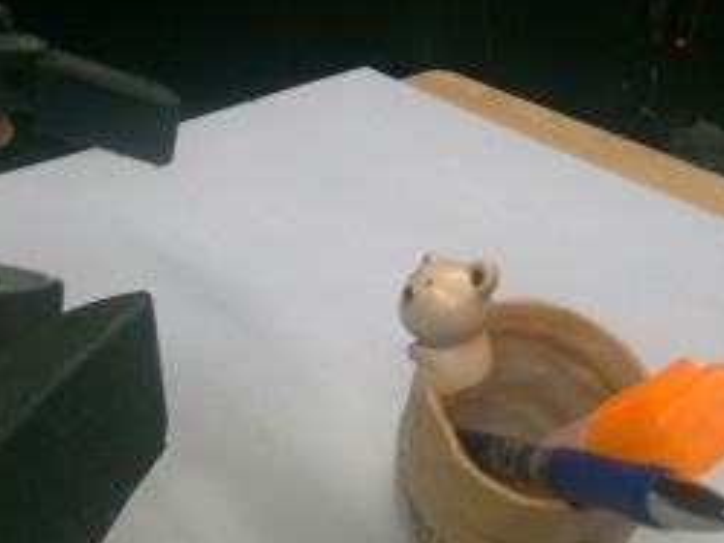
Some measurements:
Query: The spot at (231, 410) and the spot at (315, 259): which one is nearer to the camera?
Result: The spot at (231, 410)
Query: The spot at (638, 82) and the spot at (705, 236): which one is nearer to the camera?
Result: The spot at (705, 236)
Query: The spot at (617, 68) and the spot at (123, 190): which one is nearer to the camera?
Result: The spot at (123, 190)
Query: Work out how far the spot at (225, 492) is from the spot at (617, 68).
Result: 148.9 cm
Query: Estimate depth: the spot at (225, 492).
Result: 23.8 cm
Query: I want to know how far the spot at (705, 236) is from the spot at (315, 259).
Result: 23.9 cm
